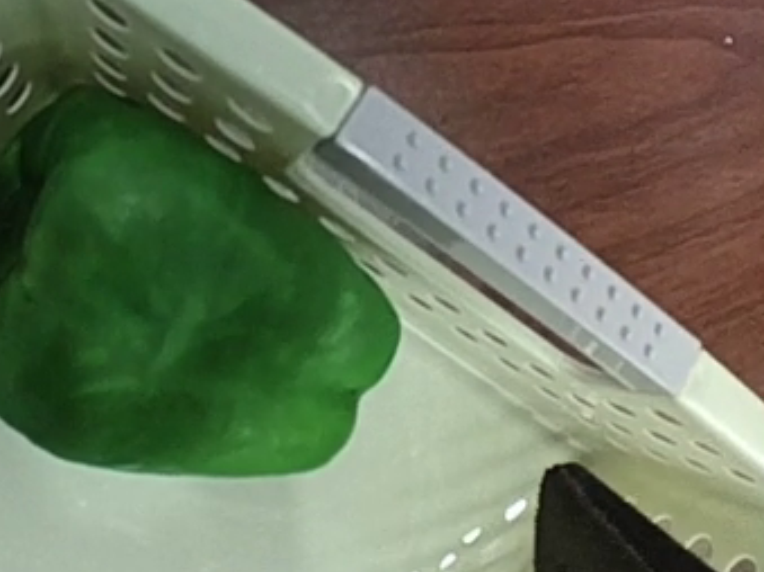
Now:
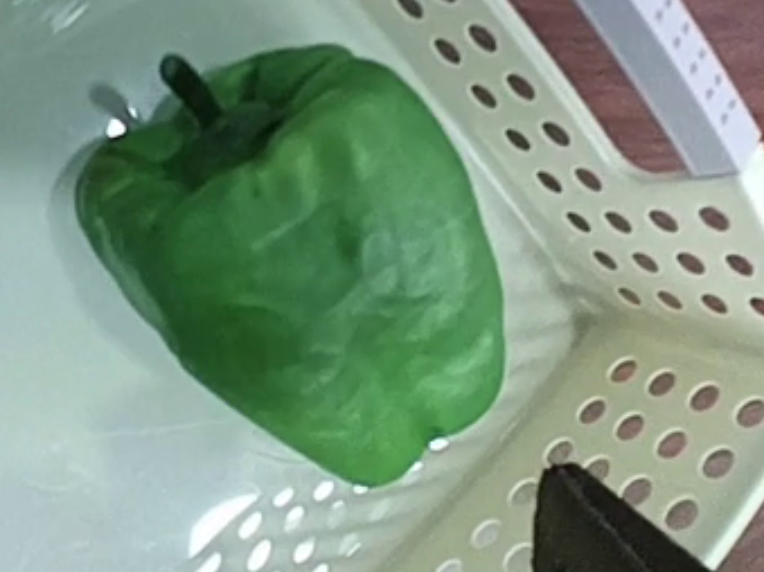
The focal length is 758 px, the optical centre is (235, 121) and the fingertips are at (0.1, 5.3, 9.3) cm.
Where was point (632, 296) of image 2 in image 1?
[620, 442]
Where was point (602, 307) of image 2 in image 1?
[596, 444]
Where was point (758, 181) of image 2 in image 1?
[701, 392]
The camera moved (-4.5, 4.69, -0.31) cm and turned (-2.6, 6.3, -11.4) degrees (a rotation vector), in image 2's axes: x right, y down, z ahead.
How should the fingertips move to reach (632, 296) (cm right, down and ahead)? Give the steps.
In image 1: (620, 442)
Lens distortion: large, but it mostly cancels out here
Without the rotation = (620, 442) rotated by (2.6, -6.3, 11.4) degrees = (453, 447)
Shift in x = 453 - 632 = -179 px
Pixels from centre = 453 - 235 = 218 px
Depth = (focal length · move right - pixels from centre · move ahead) / shift = (758 · (-4.5) - 218 · (-0.31)) / (-179) = (-3411 - (-67.58)) / (-179) = -3343.42 / (-179) = 18.7 cm
Right of the camera ≈ 11.0 cm
Down from the camera ≈ 4.8 cm
From the fingertips = (right, down, depth) - fingertips = (11.0, 4.8, 18.7) - (0.1, 5.3, 9.3) = (10.9, -0.5, 9.4) cm
Is that point where the fingertips would close? no
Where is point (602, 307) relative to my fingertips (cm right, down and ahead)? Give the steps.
In image 1: (596, 444)
Lens distortion: large, but it mostly cancels out here
Without the rotation = (596, 444) rotated by (2.6, -6.3, 11.4) degrees = (431, 445)
Shift in x = 431 - 602 = -171 px
Pixels from centre = 431 - 235 = 196 px
Depth = (focal length · move right - pixels from centre · move ahead) / shift = (758 · (-4.5) - 196 · (-0.31)) / (-171) = (-3411 - (-60.76)) / (-171) = -3350.24 / (-171) = 19.6 cm
Right of the camera ≈ 10.5 cm
Down from the camera ≈ 5.3 cm
From the fingertips = (right, down, depth) - fingertips = (10.5, 5.3, 19.6) - (0.1, 5.3, 9.3) = (10.4, 0.0, 10.3) cm
Is that point where the fingertips would close? no
